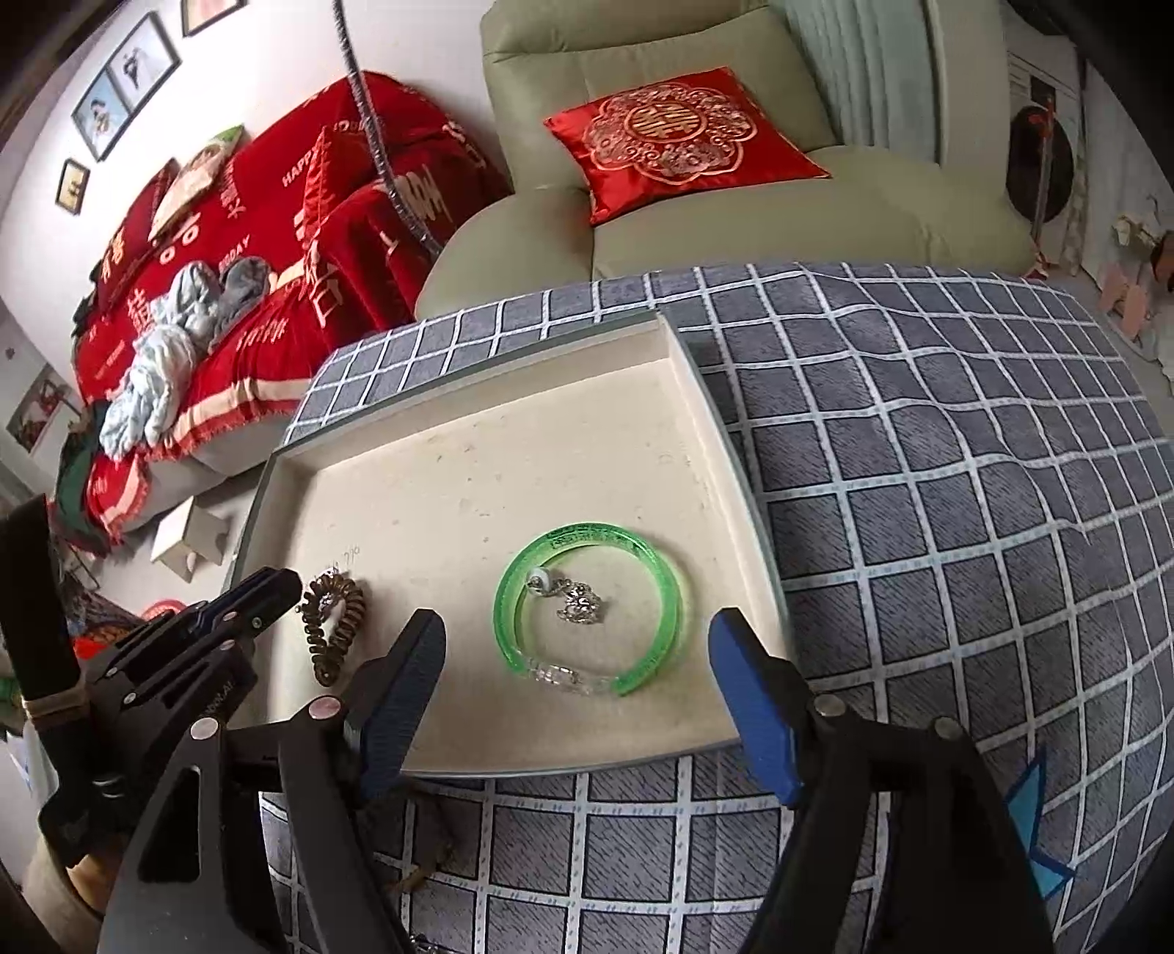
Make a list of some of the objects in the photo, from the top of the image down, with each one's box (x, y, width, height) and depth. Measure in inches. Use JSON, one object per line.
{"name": "red embroidered cushion", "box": [545, 68, 284, 157], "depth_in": 22.7}
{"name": "red blanket", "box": [75, 74, 431, 465], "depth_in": 25.9}
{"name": "white shallow box", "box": [233, 313, 558, 463], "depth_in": 9.8}
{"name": "green bracelet", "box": [493, 523, 189, 173], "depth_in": 7.4}
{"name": "silver charm", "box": [527, 567, 76, 58], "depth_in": 7.3}
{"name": "brown coiled hair tie", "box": [298, 568, 68, 119], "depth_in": 8.5}

